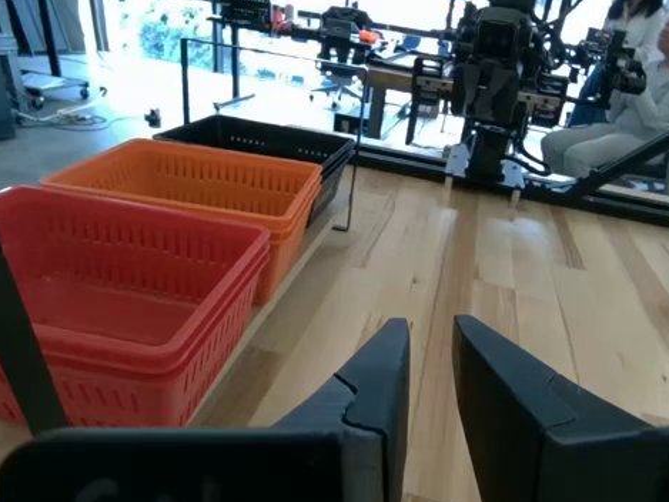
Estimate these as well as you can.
Q: Check whether the distance from the camera to the spot at [27, 53] is below 100 inches. Reply YES or NO.
A: NO
Q: Check whether the distance from the camera to the spot at [532, 295] is below 30 inches. Reply YES or NO.
A: YES
Q: Check whether the distance from the camera to the spot at [106, 308] is below 20 inches. Reply YES or NO.
A: YES
